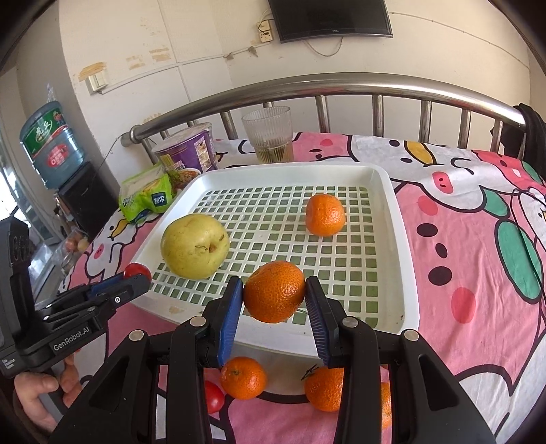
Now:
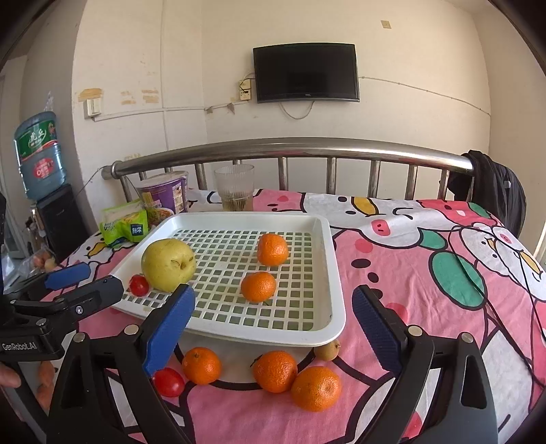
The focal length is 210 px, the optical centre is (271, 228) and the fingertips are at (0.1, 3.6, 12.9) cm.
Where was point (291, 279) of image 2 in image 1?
[349, 255]
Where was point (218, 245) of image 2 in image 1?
[256, 207]
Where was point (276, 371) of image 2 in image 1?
[333, 392]
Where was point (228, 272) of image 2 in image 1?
[271, 245]
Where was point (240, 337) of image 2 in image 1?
[287, 350]
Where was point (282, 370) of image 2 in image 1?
[339, 390]
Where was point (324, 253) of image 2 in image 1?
[389, 218]
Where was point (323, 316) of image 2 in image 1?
[390, 309]
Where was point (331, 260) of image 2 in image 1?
[398, 227]
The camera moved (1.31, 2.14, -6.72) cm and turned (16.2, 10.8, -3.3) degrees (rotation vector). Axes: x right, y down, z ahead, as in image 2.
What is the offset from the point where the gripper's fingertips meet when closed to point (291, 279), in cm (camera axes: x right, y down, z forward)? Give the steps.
Match in image 1: (349, 255)
Lens distortion: small
Without the rotation = (349, 255) rotated by (-16.2, -10.8, 3.3) degrees = (307, 320)
Disparity in y = 320 - 279 = 41 px
Pixels from centre = 320 - 228 = 92 px
Depth = (focal length * move down - pixels from centre * move ahead) / disparity = (210 * 2.14 - 92 * (-6.72)) / 41 = (449.4 - (-618.24)) / 41 = 1067.64 / 41 = 26.0 cm
Right of the camera ≈ 2.5 cm
Down from the camera ≈ 6.5 cm
Offset = (right, down, depth) - fingertips = (2.5, 6.5, 26.0) - (0.1, 3.6, 12.9) = (2.4, 2.9, 13.1) cm
Would closing now pinch that exact spot? no
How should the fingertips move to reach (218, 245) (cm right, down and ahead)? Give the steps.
Match in image 1: (256, 207)
Lens distortion: small
Without the rotation = (256, 207) rotated by (-16.2, -10.8, 3.3) degrees = (214, 265)
Disparity in y = 265 - 245 = 20 px
Pixels from centre = 265 - 228 = 37 px
Depth = (focal length * move down - pixels from centre * move ahead) / disparity = (210 * 2.14 - 37 * (-6.72)) / 20 = (449.4 - (-248.64)) / 20 = 698.04 / 20 = 34.9 cm
Right of the camera ≈ -9.0 cm
Down from the camera ≈ 2.8 cm
Offset = (right, down, depth) - fingertips = (-9.0, 2.8, 34.9) - (0.1, 3.6, 12.9) = (-9.1, -0.8, 22.0) cm
Would closing now pinch that exact spot? no
